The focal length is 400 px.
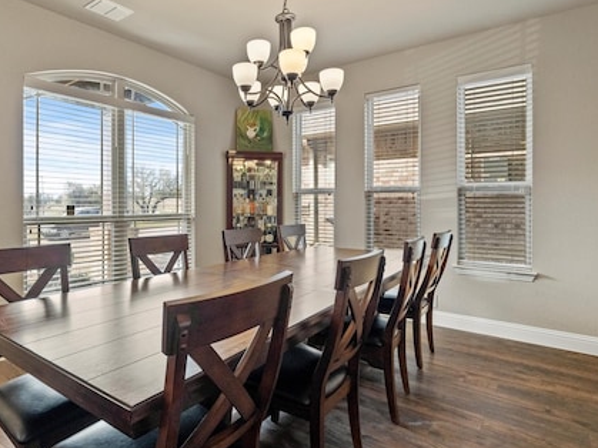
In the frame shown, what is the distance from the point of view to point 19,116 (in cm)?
289

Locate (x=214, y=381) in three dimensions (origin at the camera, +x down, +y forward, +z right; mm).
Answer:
(421, 1075, -232)

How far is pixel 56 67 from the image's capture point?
3099 mm

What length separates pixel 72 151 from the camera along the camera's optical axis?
330cm

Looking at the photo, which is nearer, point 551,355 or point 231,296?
point 231,296

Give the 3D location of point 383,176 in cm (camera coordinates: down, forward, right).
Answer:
(-54, 455, 90)

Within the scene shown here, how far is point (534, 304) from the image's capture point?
386 centimetres

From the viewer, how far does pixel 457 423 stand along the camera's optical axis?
246 cm

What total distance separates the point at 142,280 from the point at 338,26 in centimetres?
282

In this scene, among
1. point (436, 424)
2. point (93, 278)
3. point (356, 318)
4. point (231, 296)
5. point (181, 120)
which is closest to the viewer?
point (231, 296)

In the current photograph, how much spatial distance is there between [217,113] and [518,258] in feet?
11.5

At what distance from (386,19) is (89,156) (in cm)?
294

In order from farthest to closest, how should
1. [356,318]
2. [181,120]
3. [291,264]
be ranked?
1. [181,120]
2. [291,264]
3. [356,318]

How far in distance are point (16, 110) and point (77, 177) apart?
731mm

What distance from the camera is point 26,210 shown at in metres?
3.00

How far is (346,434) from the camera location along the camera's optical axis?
228 cm

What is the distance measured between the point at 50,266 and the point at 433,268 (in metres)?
2.41

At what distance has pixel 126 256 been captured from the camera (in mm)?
3785

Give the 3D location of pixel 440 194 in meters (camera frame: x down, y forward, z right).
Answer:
(-0.31, 4.20, 1.38)

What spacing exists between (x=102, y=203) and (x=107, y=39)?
156 cm

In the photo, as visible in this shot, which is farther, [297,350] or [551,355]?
[551,355]

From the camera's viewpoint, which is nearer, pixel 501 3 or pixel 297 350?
pixel 297 350

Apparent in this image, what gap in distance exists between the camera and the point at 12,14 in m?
2.79
